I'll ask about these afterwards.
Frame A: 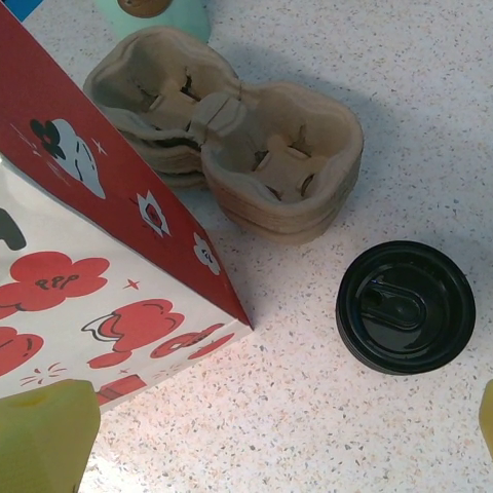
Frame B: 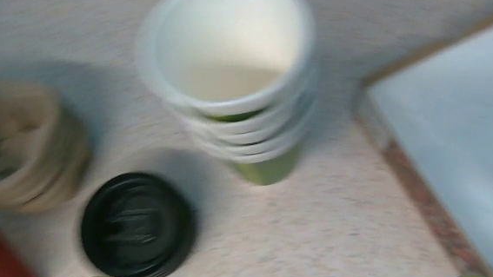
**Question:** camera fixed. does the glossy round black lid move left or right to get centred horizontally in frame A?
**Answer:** Left.

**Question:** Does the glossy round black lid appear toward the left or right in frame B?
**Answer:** Left.

